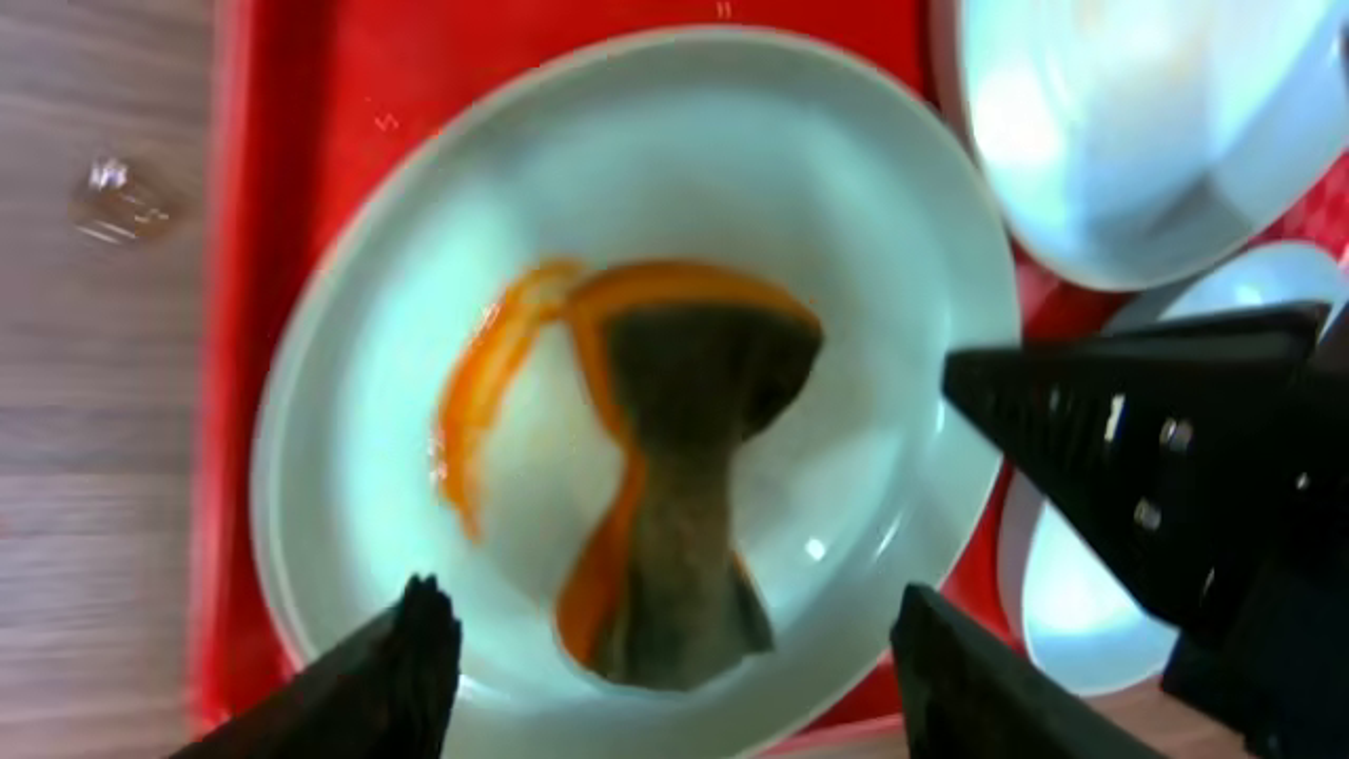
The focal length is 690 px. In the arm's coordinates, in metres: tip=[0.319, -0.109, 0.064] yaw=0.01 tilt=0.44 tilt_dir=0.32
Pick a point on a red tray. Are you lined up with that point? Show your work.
Red tray: at (277, 127)
Where the gripper would land: (541, 430)
Error right in the image ≈ -0.044 m
Error up in the image ≈ 0.065 m
Image right, in the arm's axes = (cos(yaw), sin(yaw)) = (cos(0.01), sin(0.01)) = (1.000, 0.010)
Image up, in the arm's axes = (-sin(yaw), cos(yaw)) = (-0.010, 1.000)
Move = error right × image right + error up × image up = -0.044 × (1.000, 0.010) + 0.065 × (-0.010, 1.000) = (-0.045, 0.065) m
New position = tip + move = (0.319, -0.109) + (-0.045, 0.065) = (0.274, -0.044) m
Distance to move = √((-0.045)² + 0.065²) = 0.079 m
Lined up (within 0.02 m)? 0.079 ≥ 0.02, so no
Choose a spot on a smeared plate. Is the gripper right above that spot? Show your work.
Smeared plate: at (886, 235)
Where the gripper would land: (541, 430)
Error right in the image ≈ 0.089 m
Error up in the image ≈ 0.042 m
Image right, in the arm's axes = (cos(yaw), sin(yaw)) = (cos(0.01), sin(0.01)) = (1.000, 0.010)
Image up, in the arm's axes = (-sin(yaw), cos(yaw)) = (-0.010, 1.000)
Move = error right × image right + error up × image up = 0.089 × (1.000, 0.010) + 0.042 × (-0.010, 1.000) = (0.089, 0.043) m
New position = tip + move = (0.319, -0.109) + (0.089, 0.043) = (0.408, -0.066) m
Distance to move = √(0.089² + 0.043²) = 0.099 m
Lined up (within 0.02 m)? 0.099 ≥ 0.02, so no
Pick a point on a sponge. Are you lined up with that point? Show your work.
Sponge: at (686, 485)
Where the gripper would land: (541, 430)
Error right in the image ≈ 0.027 m
Error up in the image ≈ -0.009 m
Image right, in the arm's axes = (cos(yaw), sin(yaw)) = (cos(0.01), sin(0.01)) = (1.000, 0.010)
Image up, in the arm's axes = (-sin(yaw), cos(yaw)) = (-0.010, 1.000)
Move = error right × image right + error up × image up = 0.027 × (1.000, 0.010) + (-0.009) × (-0.010, 1.000) = (0.027, -0.009) m
New position = tip + move = (0.319, -0.109) + (0.027, -0.009) = (0.346, -0.118) m
Distance to move = √(0.027² + (-0.009)²) = 0.028 m
Lined up (within 0.02 m)? 0.028 ≥ 0.02, so no
